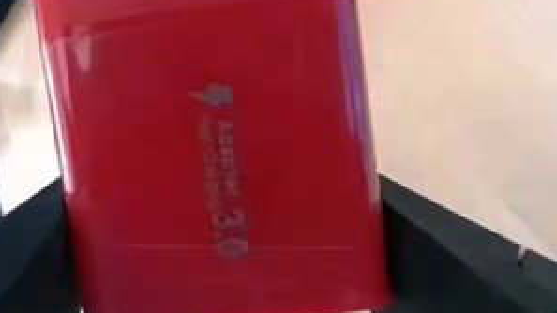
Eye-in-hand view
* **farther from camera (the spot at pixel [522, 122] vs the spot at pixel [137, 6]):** The spot at pixel [522, 122].
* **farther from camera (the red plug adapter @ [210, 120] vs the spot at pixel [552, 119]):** The spot at pixel [552, 119].
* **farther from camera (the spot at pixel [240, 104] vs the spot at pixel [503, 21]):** The spot at pixel [503, 21].
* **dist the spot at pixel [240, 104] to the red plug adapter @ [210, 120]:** 0.2 inches.
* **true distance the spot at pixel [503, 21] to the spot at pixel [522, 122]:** 1.7 inches.
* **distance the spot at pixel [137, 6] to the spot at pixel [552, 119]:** 8.3 inches.
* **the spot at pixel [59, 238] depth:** 3.1 inches.
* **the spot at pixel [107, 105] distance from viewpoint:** 3.2 inches.
